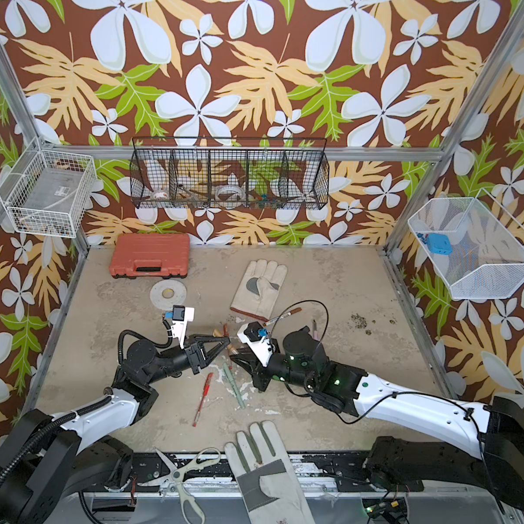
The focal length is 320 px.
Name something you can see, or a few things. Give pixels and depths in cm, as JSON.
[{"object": "red plastic tool case", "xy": [157, 255], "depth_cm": 116.3}, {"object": "red gel pen", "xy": [210, 377], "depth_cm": 90.6}, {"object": "white tape roll in basket", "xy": [229, 194], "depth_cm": 110.3}]
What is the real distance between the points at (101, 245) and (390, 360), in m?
1.09
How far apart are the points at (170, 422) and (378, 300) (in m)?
0.77
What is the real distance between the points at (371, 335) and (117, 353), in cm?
77.0
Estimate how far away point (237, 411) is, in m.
0.85
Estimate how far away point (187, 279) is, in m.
1.13
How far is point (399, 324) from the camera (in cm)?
102.5
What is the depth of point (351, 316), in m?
1.04
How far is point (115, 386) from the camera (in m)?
0.65
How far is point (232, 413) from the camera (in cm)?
84.6
